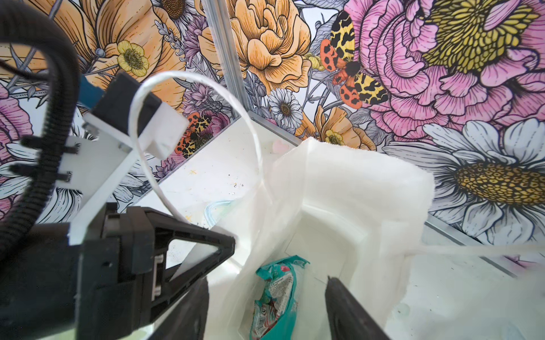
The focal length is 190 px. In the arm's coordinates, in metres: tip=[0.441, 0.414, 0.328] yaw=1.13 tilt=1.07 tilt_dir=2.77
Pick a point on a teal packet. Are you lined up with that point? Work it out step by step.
Teal packet: pixel (275, 312)
Spot straight below the gripper: (284, 308)
Gap right in the image: about -0.016 m
Gap up in the image: about -0.004 m
Image right, in the arm's axes = (cos(yaw), sin(yaw)) = (cos(1.13), sin(1.13)) = (0.427, 0.904)
Image up, in the arm's axes = (-sin(yaw), cos(yaw)) = (-0.904, 0.427)
Move = gap right * image right + gap up * image up = -0.016 * (0.427, 0.904) + (-0.004) * (-0.904, 0.427) = (-0.003, -0.016) m
Target = tip + move = (0.441, 0.414) + (-0.003, -0.016) = (0.438, 0.398) m
Length of the move = sqrt((-0.003)^2 + (-0.016)^2) = 0.016 m
Lined up (within 0.02 m)? 0.016 < 0.02, so yes
